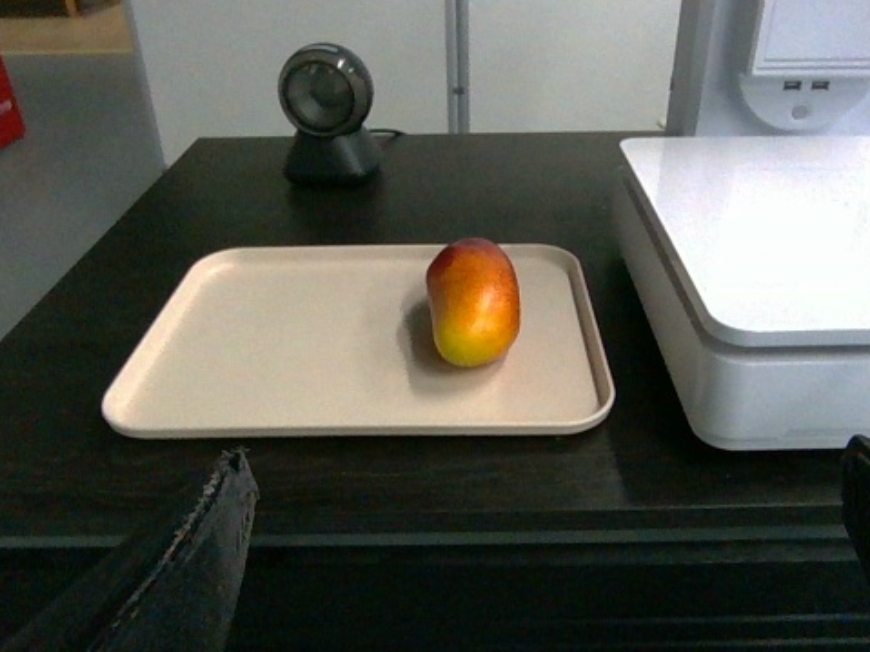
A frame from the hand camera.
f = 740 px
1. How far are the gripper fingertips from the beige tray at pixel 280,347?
Roughly 0.414 m.
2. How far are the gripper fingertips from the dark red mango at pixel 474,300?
Roughly 0.347 m.
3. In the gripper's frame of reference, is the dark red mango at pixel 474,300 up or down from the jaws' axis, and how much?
Down 0.159 m.
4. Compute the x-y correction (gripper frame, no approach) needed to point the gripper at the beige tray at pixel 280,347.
Left 0.138 m, down 0.208 m.
